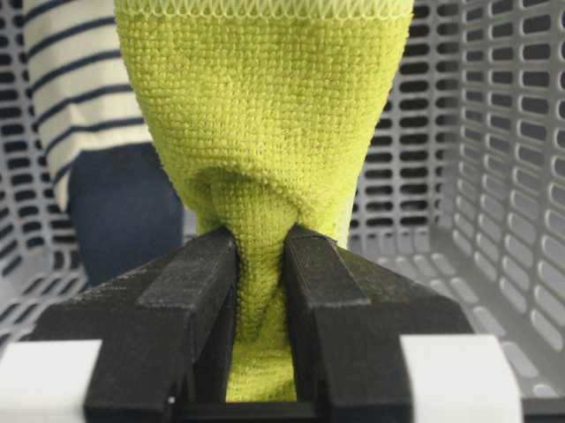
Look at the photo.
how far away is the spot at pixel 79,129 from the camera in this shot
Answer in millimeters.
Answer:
I'd estimate 344 millimeters.
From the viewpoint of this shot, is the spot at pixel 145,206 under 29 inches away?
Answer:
yes
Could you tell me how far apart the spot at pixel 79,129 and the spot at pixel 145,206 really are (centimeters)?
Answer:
~6.2 centimeters
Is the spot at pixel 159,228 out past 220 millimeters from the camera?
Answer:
yes
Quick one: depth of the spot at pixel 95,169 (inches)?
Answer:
I'd say 13.8 inches.
